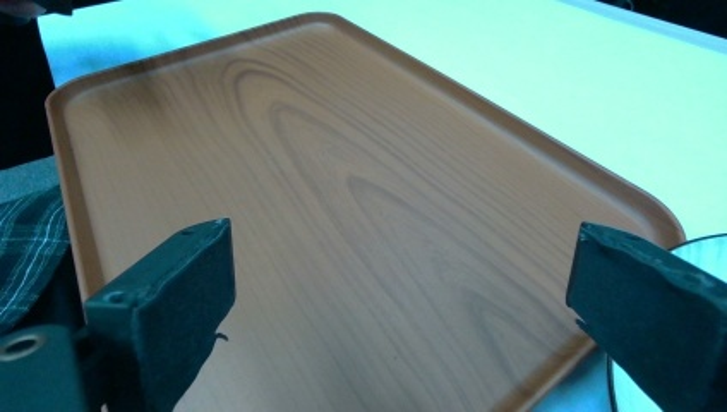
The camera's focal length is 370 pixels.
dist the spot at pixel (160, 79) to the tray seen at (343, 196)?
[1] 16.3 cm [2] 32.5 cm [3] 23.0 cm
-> [3]
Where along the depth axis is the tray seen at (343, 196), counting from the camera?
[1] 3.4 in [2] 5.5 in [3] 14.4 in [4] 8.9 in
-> [4]
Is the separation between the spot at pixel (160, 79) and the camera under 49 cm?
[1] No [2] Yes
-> [2]
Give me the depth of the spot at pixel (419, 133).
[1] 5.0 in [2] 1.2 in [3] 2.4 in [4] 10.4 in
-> [4]
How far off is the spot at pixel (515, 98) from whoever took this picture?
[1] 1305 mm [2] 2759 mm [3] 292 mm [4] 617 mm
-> [3]
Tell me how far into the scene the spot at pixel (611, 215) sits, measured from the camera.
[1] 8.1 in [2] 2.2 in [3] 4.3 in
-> [1]
